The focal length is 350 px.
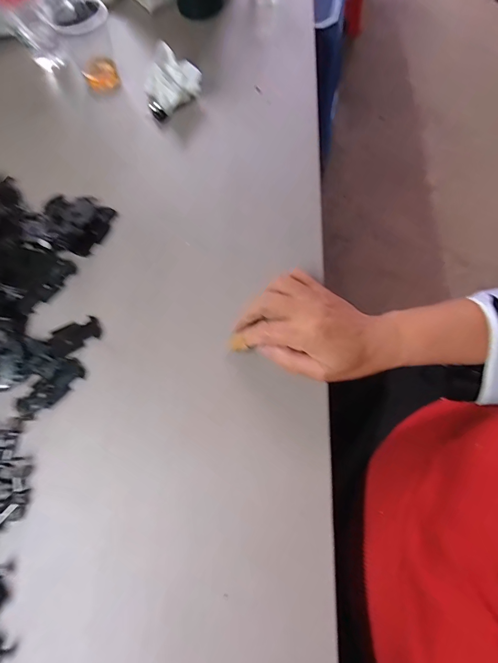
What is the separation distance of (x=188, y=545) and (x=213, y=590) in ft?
0.118

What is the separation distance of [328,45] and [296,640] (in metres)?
1.368

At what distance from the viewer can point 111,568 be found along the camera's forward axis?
275 mm

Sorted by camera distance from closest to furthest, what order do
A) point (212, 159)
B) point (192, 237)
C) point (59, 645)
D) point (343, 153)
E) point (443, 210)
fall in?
point (59, 645), point (192, 237), point (212, 159), point (443, 210), point (343, 153)

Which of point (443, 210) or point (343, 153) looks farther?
point (343, 153)

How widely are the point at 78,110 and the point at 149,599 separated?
0.611 meters

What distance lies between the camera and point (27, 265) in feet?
1.211

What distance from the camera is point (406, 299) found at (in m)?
1.111

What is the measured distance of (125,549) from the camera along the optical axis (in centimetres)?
27.9

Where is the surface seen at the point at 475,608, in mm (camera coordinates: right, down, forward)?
(144, 177, 224)

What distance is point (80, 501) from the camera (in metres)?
0.292

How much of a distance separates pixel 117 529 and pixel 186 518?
0.056m

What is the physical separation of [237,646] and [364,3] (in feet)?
7.664

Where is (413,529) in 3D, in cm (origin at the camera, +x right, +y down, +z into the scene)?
(12.9, 15.5, 27.5)

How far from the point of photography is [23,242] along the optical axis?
375 millimetres

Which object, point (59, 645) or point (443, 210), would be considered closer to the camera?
point (59, 645)

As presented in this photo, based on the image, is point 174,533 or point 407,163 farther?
point 407,163

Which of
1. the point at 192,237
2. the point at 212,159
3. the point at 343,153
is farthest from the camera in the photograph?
the point at 343,153

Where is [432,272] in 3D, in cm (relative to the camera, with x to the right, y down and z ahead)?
(60.5, -19.4, 115.7)

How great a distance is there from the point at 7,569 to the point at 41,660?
0.068m

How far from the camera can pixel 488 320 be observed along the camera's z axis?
299 mm

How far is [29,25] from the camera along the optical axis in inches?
18.24

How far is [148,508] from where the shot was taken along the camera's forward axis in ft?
0.951
